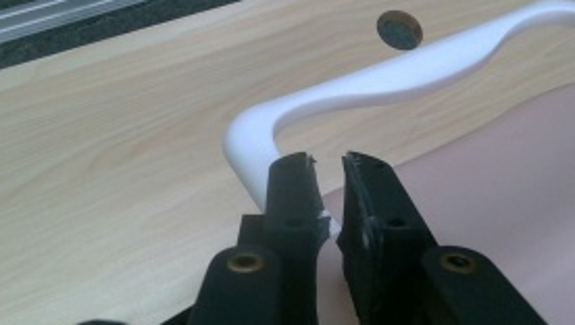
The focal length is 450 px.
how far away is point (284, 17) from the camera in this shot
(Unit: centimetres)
44.3 centimetres
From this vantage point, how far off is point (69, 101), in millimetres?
376 millimetres
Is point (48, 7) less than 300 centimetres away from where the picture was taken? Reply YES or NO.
YES
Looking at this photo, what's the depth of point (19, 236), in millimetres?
332 millimetres
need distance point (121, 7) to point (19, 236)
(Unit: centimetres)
102.0 centimetres
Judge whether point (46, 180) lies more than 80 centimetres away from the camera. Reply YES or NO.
NO
